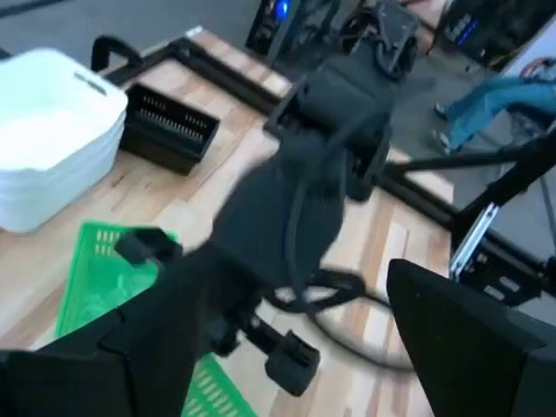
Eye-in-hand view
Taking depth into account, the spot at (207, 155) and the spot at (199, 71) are 25.5 cm apart.
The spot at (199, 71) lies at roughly 81.1 cm from the camera.
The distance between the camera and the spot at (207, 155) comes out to 66.7 cm.
